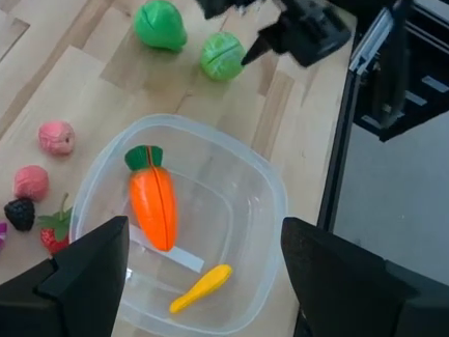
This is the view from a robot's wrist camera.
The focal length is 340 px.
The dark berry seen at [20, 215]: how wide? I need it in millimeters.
roughly 22 mm
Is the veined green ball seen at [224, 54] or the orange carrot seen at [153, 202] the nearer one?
the orange carrot
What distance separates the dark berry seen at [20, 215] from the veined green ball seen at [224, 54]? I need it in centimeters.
roughly 25.8 cm
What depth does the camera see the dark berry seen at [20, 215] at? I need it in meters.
roughly 0.267 m
